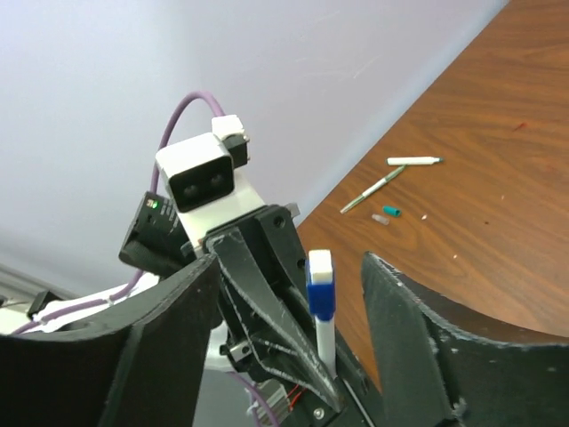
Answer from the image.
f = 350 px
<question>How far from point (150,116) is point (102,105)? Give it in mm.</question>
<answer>71 millimetres</answer>
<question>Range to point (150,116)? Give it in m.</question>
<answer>0.573 metres</answer>
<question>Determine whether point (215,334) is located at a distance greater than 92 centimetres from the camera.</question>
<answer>no</answer>
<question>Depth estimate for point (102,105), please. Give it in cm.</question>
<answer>54.2 centimetres</answer>
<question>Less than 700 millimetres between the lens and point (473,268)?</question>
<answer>yes</answer>
